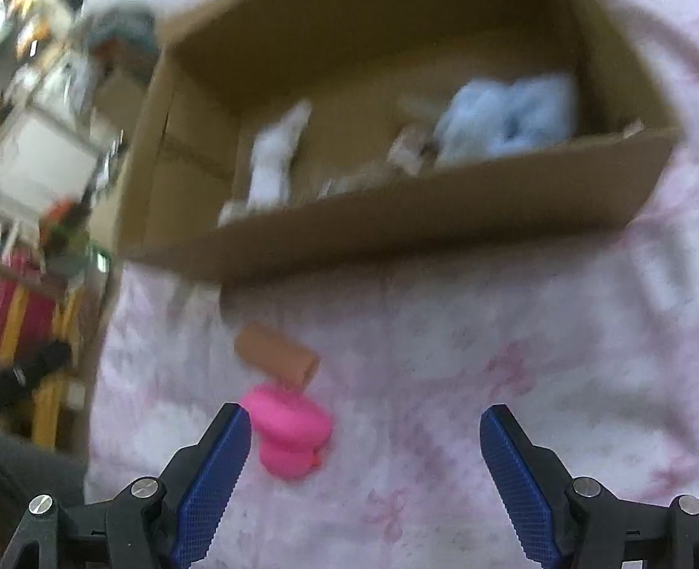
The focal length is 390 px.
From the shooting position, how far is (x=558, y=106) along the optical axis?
163mm

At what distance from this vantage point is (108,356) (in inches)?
12.46

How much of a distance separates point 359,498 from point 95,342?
1.572 metres

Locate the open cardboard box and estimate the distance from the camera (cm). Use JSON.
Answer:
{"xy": [389, 226], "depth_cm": 16.8}

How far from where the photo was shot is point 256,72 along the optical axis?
0.284 metres

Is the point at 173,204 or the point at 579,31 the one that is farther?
the point at 173,204

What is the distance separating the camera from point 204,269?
21.9 centimetres

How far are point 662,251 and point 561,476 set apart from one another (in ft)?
0.446

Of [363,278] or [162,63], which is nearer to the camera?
[363,278]

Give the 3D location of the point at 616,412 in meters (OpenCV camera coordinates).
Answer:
(0.111, 0.051, 0.126)

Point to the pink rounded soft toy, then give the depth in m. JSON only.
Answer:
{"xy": [289, 430], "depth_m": 0.169}

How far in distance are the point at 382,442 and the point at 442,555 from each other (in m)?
0.063

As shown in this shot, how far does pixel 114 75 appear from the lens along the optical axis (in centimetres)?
68.6

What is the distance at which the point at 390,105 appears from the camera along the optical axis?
256 millimetres

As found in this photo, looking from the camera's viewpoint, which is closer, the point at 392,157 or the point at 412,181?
the point at 412,181

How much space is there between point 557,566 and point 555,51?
0.287m

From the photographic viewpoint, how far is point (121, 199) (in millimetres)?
207

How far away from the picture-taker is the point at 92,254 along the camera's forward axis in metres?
1.464

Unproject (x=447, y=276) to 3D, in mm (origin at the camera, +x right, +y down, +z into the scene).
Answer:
(49, -5, 191)
